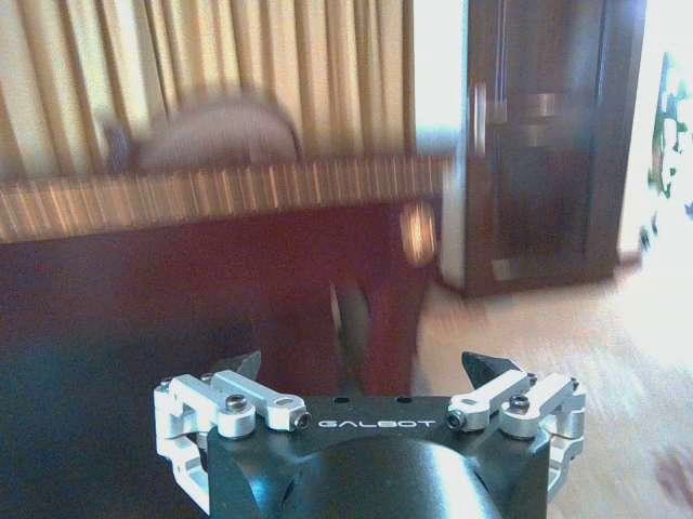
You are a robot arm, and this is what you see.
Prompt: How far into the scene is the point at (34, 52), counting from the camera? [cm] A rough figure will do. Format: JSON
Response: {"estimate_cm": 198}

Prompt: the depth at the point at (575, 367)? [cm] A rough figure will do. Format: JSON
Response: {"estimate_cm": 151}

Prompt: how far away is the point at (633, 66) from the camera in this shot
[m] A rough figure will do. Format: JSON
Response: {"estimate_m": 1.98}

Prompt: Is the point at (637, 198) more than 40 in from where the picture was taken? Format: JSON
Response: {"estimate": true}

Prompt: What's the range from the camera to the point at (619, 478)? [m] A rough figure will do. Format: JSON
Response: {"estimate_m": 1.03}

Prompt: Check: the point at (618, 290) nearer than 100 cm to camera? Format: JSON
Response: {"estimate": false}

